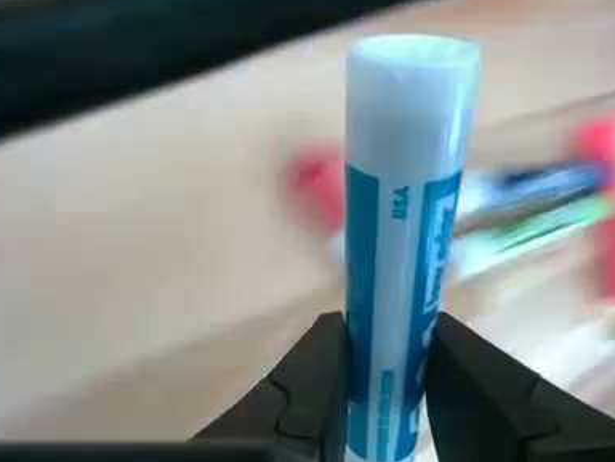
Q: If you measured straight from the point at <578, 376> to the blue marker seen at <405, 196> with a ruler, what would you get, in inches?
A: I get 11.6 inches.
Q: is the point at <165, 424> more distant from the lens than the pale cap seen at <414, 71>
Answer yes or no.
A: Yes
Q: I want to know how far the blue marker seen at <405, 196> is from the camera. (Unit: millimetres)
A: The camera is 75 millimetres from the blue marker seen at <405, 196>.
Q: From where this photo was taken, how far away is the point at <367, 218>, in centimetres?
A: About 8.0 centimetres from the camera.
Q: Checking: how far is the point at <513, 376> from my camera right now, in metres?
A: 0.073 metres.
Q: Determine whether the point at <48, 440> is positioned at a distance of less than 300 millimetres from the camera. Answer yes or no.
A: Yes
